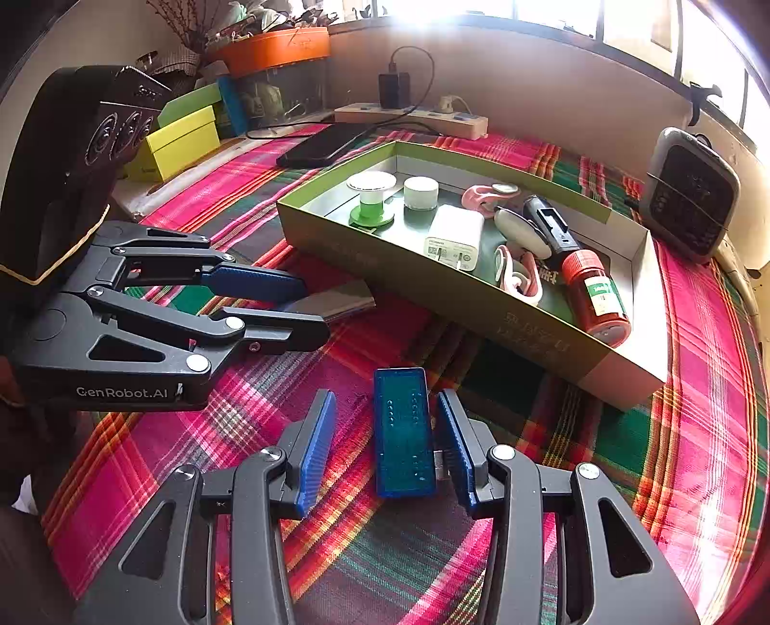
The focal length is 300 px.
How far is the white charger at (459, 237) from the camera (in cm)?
17.2
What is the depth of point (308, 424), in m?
0.094
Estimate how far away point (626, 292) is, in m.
0.161
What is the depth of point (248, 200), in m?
0.264
